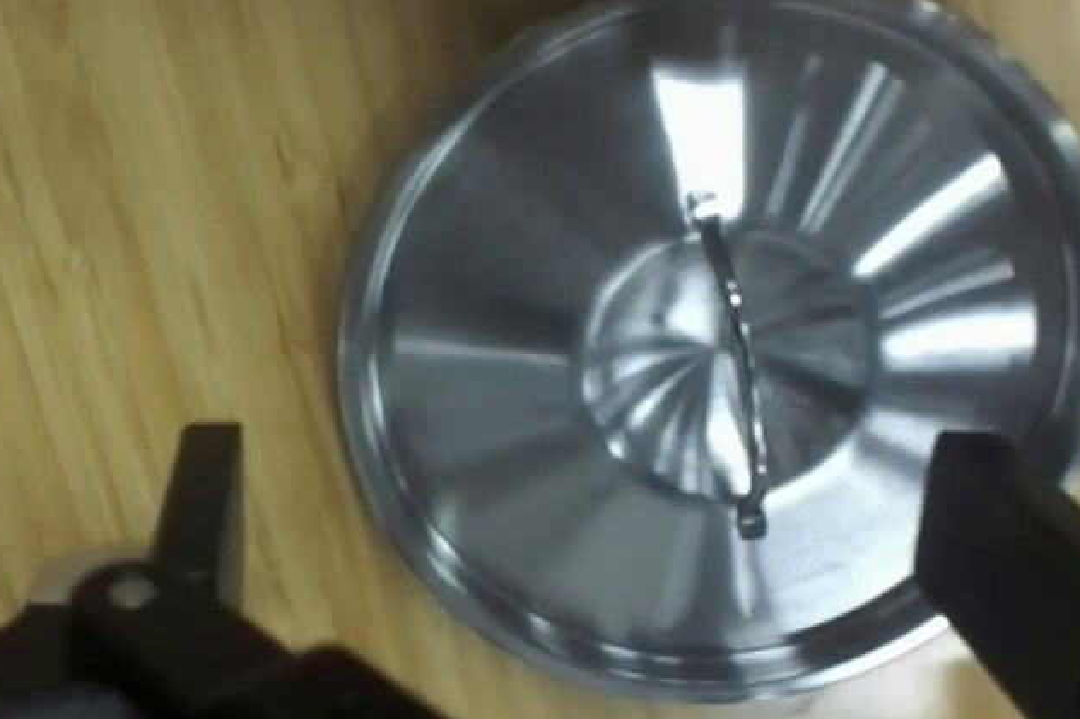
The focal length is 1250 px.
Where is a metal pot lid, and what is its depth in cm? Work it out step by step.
Pixel: (757, 178)
Edge pixels: (465, 618), (990, 44)
Size in the image = √((990 - 465)² + (618 - 44)²) = 778 px
Actual size ≈ 12.2 cm
Depth = focal length × actual size / size in the image = 1250 × 12.2 / 778 = 19.6 cm
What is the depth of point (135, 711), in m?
0.107
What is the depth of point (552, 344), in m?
0.202
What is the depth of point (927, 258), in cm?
19.5
